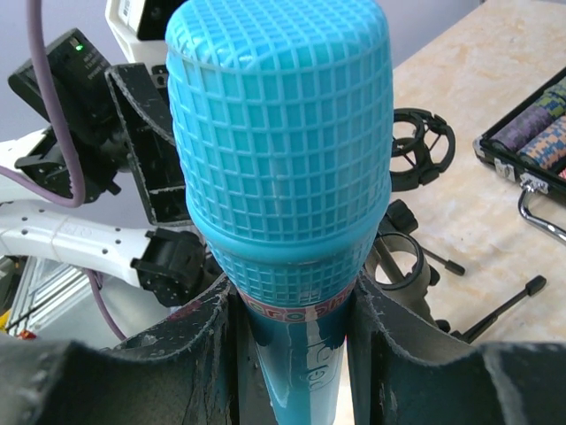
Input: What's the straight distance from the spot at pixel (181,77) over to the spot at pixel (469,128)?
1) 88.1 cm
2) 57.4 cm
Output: 2)
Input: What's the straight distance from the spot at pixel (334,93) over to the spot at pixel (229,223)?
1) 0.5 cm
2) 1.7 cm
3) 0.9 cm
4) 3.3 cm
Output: 4)
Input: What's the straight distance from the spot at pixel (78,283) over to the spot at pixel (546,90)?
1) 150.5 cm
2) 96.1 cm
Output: 2)
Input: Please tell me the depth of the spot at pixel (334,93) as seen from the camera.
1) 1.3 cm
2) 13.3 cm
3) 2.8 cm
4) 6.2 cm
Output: 4)
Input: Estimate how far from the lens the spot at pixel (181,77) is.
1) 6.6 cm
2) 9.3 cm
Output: 1)
